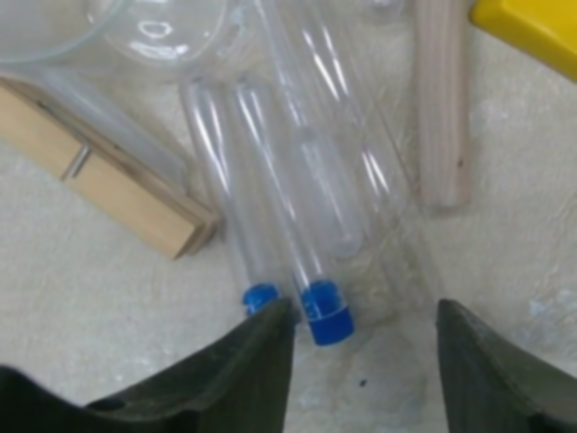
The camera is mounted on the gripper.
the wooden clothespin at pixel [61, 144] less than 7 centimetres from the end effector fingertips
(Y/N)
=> N
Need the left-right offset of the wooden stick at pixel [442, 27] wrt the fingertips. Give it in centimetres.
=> right: 2.3
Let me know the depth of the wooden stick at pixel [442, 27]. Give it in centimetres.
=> 16.4
